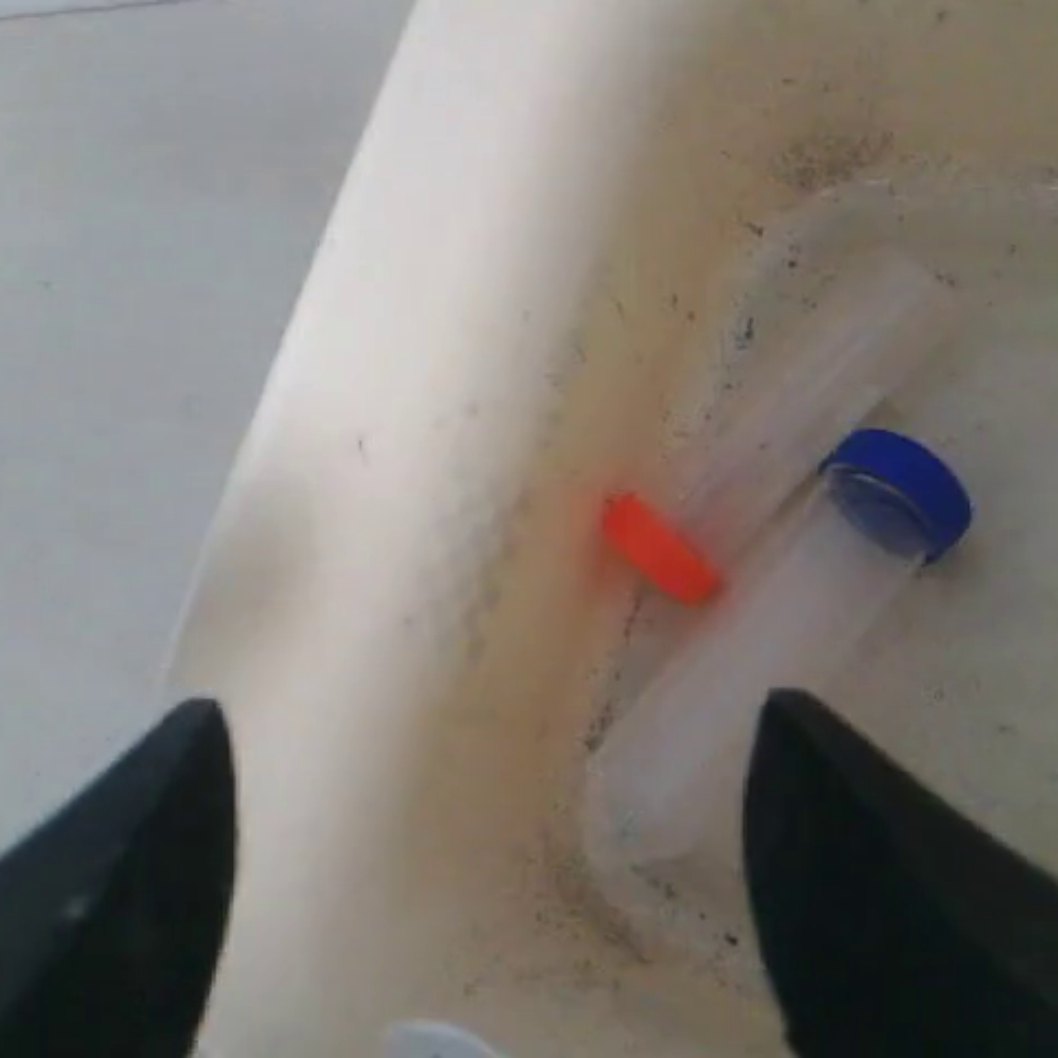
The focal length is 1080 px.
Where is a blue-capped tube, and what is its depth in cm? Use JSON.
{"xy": [900, 490], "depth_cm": 26.3}
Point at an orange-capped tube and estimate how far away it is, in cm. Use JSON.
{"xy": [657, 549], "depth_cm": 29.2}
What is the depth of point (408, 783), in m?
0.255
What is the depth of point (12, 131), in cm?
57.6
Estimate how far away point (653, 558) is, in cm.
29.2
